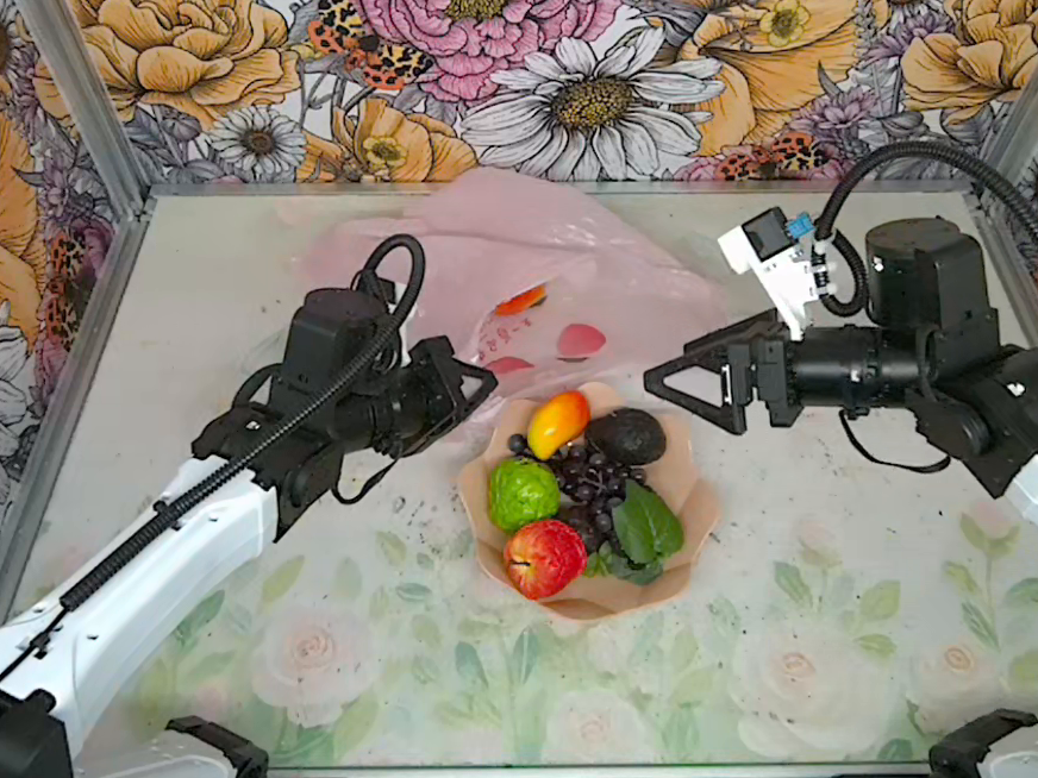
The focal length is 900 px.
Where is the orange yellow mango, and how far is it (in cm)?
(558, 420), 92.0 cm
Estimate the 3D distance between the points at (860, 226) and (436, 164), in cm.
58.9
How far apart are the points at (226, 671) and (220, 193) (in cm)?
67.1
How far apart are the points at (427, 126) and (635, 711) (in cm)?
74.9
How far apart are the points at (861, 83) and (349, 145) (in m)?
0.683
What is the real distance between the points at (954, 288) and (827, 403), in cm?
12.4
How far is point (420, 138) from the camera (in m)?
1.231
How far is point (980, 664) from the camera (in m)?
0.841
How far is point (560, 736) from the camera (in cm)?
80.2
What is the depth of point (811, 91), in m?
1.173
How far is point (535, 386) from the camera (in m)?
0.980
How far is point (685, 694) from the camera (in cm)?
82.5
